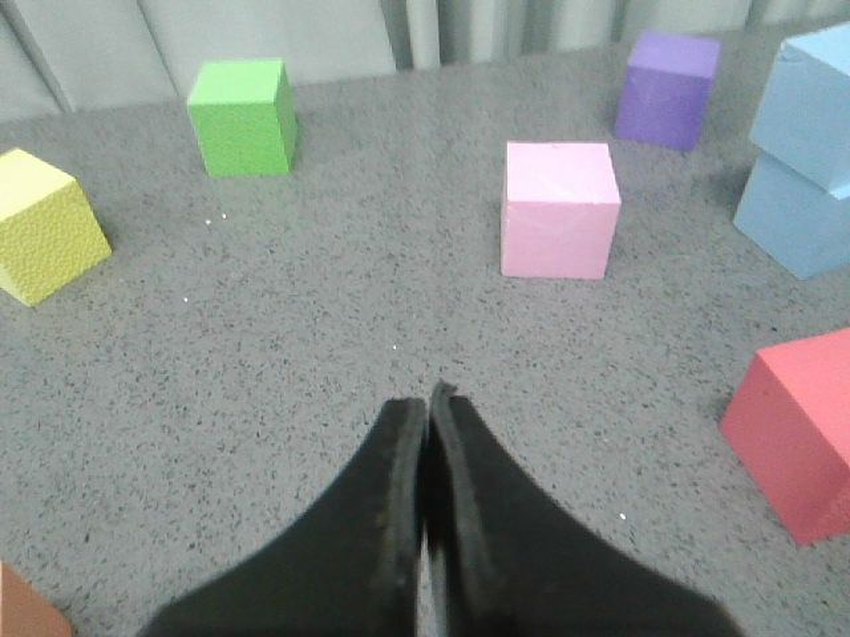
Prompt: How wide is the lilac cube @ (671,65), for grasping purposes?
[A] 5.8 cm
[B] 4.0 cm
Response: A

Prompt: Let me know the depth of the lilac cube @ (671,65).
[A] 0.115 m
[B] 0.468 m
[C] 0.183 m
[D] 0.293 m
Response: B

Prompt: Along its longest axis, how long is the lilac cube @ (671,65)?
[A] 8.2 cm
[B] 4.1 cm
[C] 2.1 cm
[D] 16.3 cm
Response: A

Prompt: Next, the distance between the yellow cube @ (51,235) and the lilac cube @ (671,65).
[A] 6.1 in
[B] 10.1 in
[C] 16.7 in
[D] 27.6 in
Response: C

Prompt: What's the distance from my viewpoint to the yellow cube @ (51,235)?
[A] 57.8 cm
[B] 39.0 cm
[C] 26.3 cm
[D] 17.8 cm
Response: B

